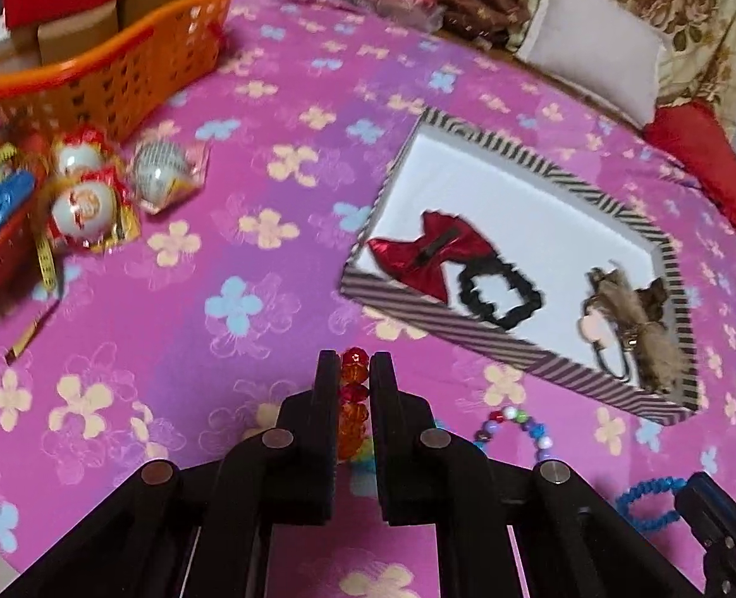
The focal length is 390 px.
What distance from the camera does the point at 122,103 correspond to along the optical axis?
26.7 centimetres

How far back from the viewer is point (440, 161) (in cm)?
37.0

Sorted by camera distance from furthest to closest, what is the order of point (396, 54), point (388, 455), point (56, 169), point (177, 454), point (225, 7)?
1. point (396, 54)
2. point (225, 7)
3. point (56, 169)
4. point (177, 454)
5. point (388, 455)

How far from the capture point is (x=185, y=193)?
0.272m

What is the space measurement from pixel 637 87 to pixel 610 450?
3.041 ft

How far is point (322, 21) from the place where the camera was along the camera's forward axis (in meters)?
0.535

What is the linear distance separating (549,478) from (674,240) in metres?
0.565

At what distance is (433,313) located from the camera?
0.247 m

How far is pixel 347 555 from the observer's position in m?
0.184

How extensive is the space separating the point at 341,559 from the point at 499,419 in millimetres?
133

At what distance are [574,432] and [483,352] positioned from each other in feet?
0.323

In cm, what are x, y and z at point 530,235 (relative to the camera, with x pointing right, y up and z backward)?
(15.5, 5.8, -34.6)

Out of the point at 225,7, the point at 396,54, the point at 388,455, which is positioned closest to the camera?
the point at 388,455

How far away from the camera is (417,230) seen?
12.37 inches

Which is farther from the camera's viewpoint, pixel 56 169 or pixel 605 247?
pixel 605 247

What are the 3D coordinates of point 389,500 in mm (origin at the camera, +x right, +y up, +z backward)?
(4, -39, -68)

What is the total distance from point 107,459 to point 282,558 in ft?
0.376

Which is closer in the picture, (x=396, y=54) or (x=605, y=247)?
(x=605, y=247)

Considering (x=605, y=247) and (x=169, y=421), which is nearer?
(x=169, y=421)

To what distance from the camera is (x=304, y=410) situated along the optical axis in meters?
0.092

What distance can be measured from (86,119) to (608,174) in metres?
0.611

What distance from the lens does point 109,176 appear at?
0.791ft

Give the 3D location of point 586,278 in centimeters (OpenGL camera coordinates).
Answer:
(21.1, 1.6, -33.5)
